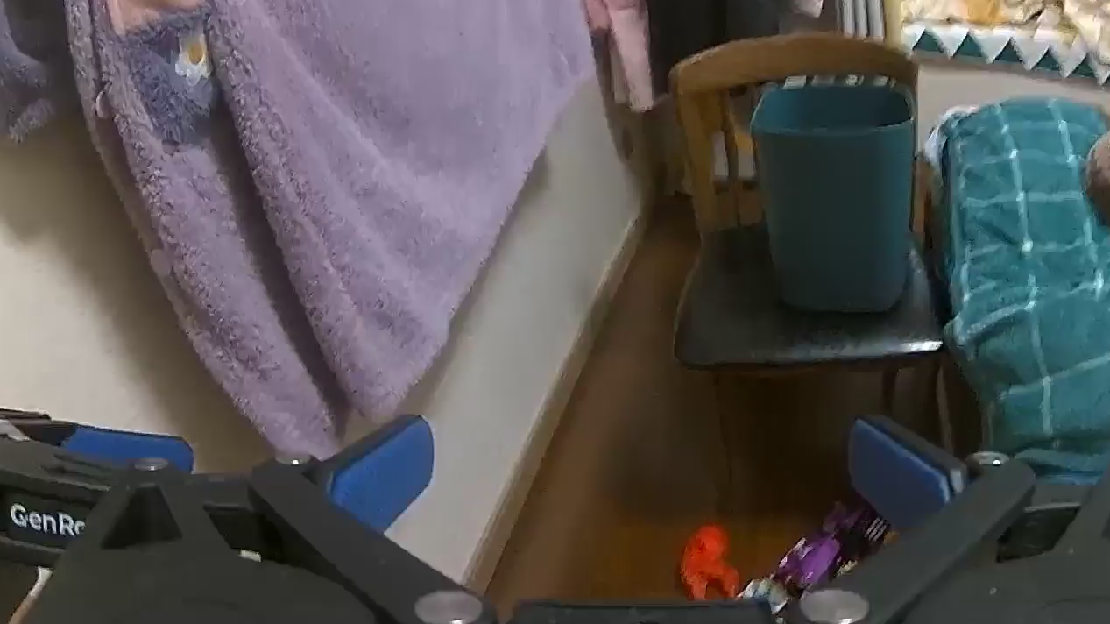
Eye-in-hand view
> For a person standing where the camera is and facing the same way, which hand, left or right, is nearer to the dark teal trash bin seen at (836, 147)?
Right.
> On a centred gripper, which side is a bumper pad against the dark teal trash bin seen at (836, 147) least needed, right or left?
Left.
